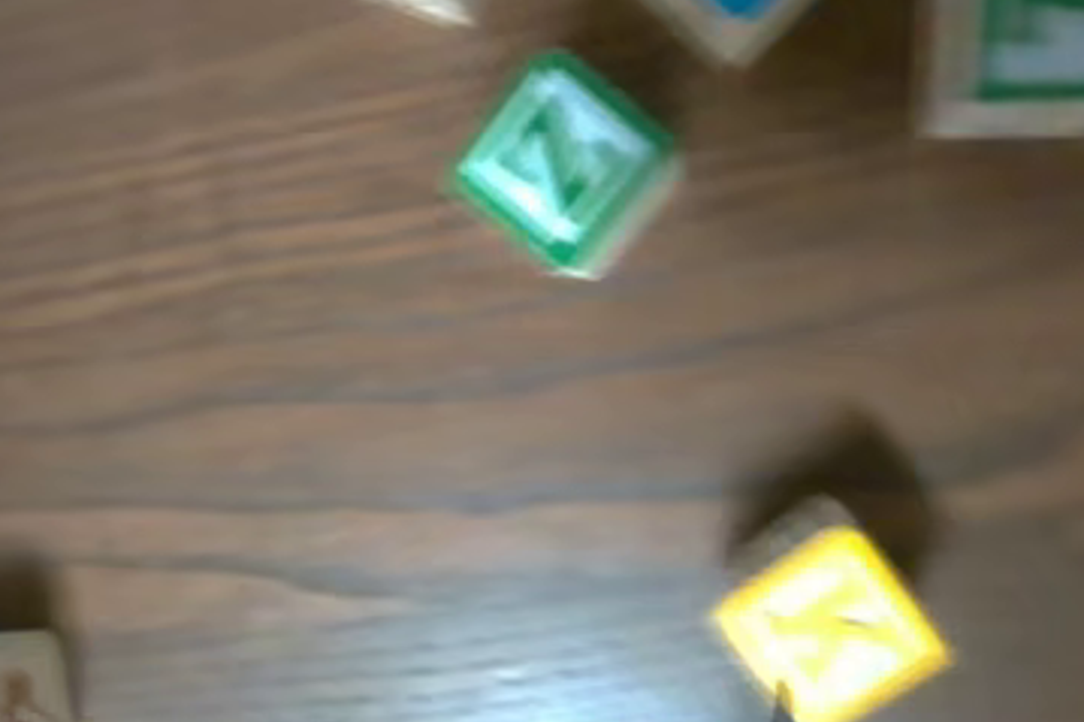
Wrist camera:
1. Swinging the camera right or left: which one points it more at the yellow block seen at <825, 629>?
right
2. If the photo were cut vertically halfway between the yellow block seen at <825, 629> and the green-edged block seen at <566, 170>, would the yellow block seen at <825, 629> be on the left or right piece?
right
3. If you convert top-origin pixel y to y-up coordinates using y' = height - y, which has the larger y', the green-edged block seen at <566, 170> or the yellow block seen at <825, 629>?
the green-edged block
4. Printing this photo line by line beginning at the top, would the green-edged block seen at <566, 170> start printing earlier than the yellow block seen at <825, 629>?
yes
